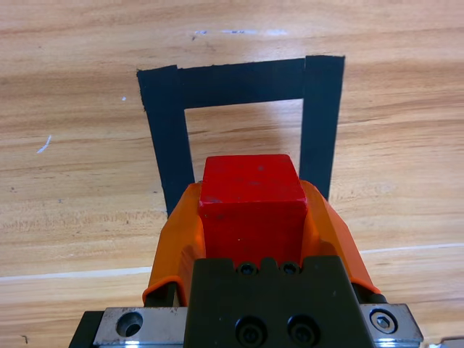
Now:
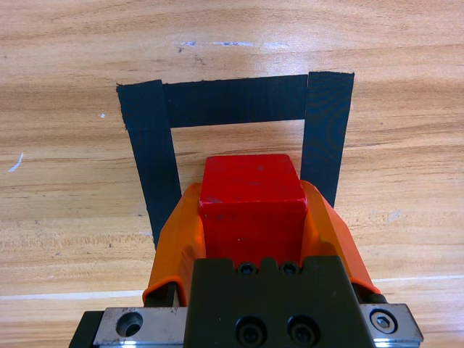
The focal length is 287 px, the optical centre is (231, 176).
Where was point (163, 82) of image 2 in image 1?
[178, 67]
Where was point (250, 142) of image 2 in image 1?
[255, 120]
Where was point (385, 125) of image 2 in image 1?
[374, 103]
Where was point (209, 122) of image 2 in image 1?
[218, 103]
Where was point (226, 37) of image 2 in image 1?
[234, 26]
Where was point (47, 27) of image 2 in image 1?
[77, 19]
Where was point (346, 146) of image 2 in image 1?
[340, 122]
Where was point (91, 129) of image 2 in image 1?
[113, 111]
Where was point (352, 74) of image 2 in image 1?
[343, 57]
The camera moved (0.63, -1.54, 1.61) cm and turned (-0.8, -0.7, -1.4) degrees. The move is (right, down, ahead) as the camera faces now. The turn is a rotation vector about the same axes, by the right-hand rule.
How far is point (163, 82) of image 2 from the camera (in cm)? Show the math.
In image 1: (178, 67)
Lens distortion: small
Corrected for the turn = (178, 67) rotated by (0.8, 0.7, 1.4) degrees = (184, 61)
Shift in x = 184 - 163 = 21 px
Pixels from centre = 184 - 231 = -47 px
Depth = (focal length · move right - pixels from centre · move ahead) / shift = (287 · 0.63 - (-47) · 1.61) / 21 = (180.81 - (-75.67)) / 21 = 256.48 / 21 = 12.2 cm
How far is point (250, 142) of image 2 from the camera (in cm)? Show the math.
In image 1: (255, 120)
Lens distortion: small
Corrected for the turn = (255, 120) rotated by (0.8, 0.7, 1.4) degrees = (260, 116)
Shift in y = 116 - 142 = -26 px
Pixels from centre = 116 - 176 = -60 px
Depth = (focal length · move down - pixels from centre · move ahead) / shift = (287 · (-1.54) - (-60) · 1.61) / (-26) = (-441.98 - (-96.6)) / (-26) = -345.38 / (-26) = 13.3 cm
